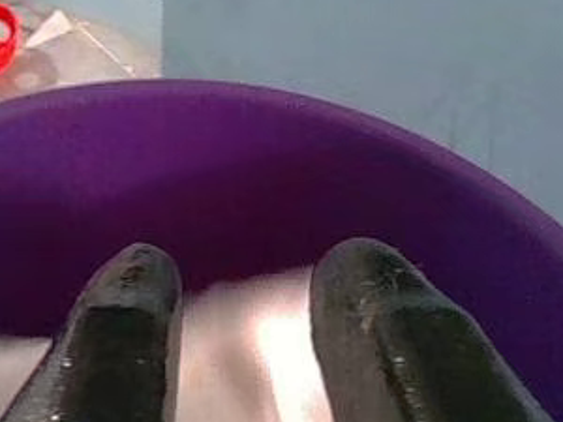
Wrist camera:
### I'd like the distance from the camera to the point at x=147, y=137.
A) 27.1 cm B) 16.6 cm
A) 27.1 cm

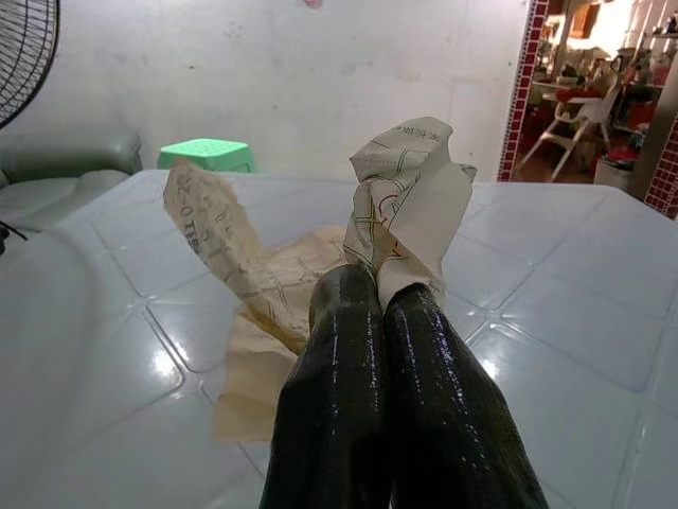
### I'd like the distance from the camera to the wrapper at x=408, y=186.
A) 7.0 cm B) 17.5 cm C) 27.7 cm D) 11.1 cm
D) 11.1 cm

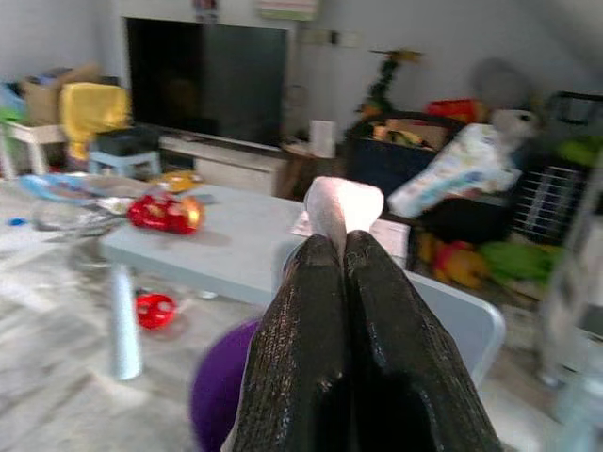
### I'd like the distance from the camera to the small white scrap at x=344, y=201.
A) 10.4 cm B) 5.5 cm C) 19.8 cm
A) 10.4 cm

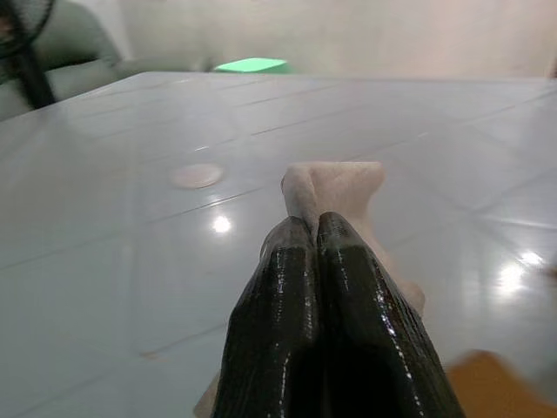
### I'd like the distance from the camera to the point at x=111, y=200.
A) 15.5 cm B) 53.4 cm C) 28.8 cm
C) 28.8 cm

